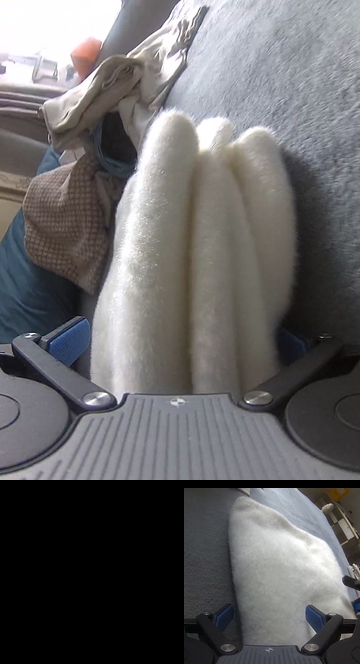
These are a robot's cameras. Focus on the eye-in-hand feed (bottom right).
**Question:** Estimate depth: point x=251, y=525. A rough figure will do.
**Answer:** approx. 20 cm

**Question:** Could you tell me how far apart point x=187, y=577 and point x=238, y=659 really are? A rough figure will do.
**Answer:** approx. 13 cm

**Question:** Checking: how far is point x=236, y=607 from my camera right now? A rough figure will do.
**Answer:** approx. 17 cm

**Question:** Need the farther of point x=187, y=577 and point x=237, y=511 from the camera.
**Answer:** point x=237, y=511

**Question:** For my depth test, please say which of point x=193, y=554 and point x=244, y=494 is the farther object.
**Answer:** point x=244, y=494

